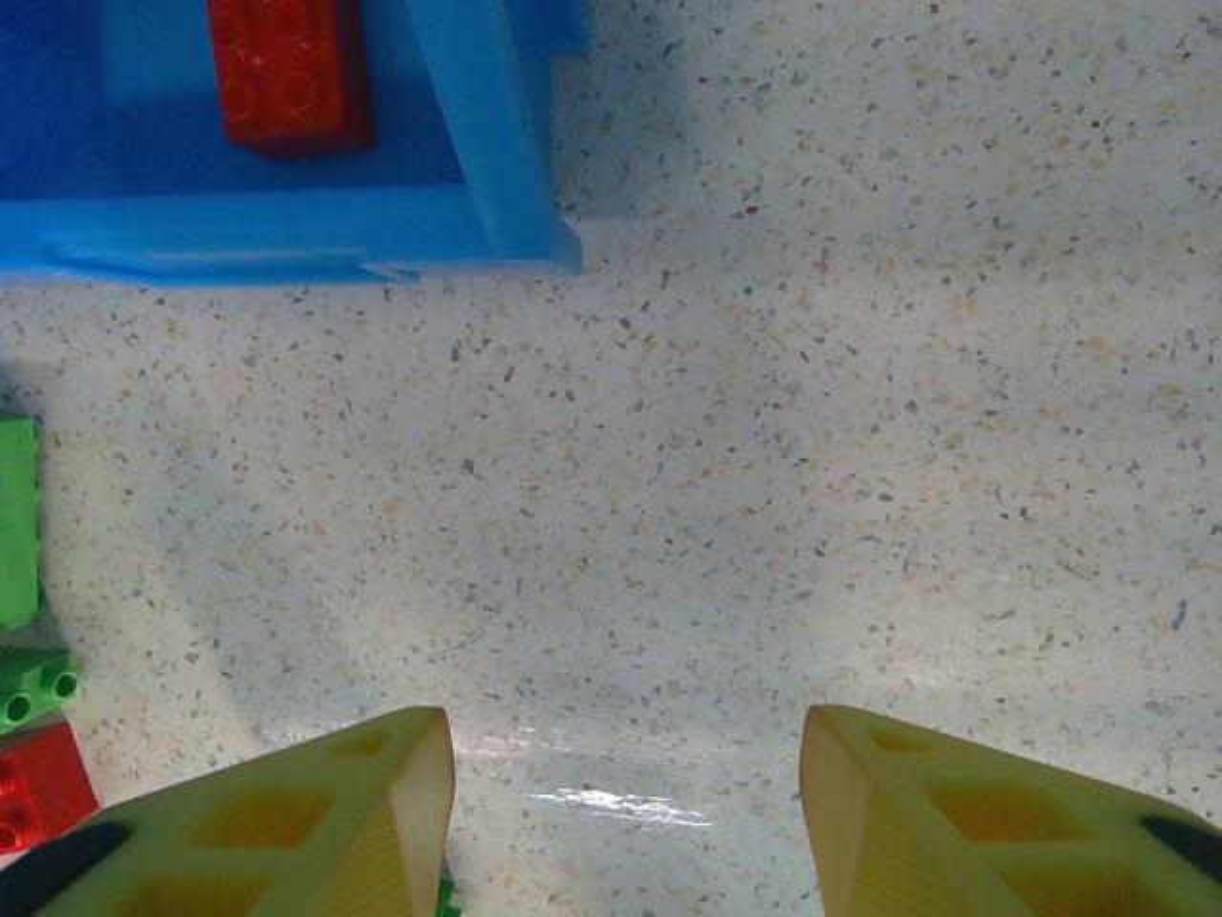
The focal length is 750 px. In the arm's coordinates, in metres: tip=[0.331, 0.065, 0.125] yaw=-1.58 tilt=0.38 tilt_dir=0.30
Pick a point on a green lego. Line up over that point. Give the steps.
Green lego: pixel (20, 488)
Where the gripper would land: (673, 553)
Gap right in the picture ≈ -0.193 m
Gap up in the picture ≈ 0.017 m
Picture right, in the arm's axes = (cos(yaw), sin(yaw)) = (cos(-1.58), sin(-1.58)) = (-0.009, -1.000)
Picture up, in the arm's axes = (-sin(yaw), cos(yaw)) = (1.000, -0.009)
Move = gap right · picture right + gap up · picture up = -0.193 · (-0.009, -1.000) + 0.017 · (1.000, -0.009) = (0.019, 0.193) m
Goal = tip + move = (0.331, 0.065) + (0.019, 0.193) = (0.350, 0.258) m
Distance to move = √(0.019² + 0.193²) = 0.194 m
Lined up to begin with (within 0.02 m)? 0.194 ≥ 0.02, so no
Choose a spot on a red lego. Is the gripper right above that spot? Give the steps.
Red lego: pixel (291, 56)
Where the gripper would land: (673, 553)
Gap right in the picture ≈ -0.090 m
Gap up in the picture ≈ 0.126 m
Picture right, in the arm's axes = (cos(yaw), sin(yaw)) = (cos(-1.58), sin(-1.58)) = (-0.009, -1.000)
Picture up, in the arm's axes = (-sin(yaw), cos(yaw)) = (1.000, -0.009)
Move = gap right · picture right + gap up · picture up = -0.090 · (-0.009, -1.000) + 0.126 · (1.000, -0.009) = (0.127, 0.089) m
Goal = tip + move = (0.331, 0.065) + (0.127, 0.089) = (0.458, 0.154) m
Distance to move = √(0.127² + 0.089²) = 0.155 m
Lined up (within 0.02 m)? 0.155 ≥ 0.02, so no
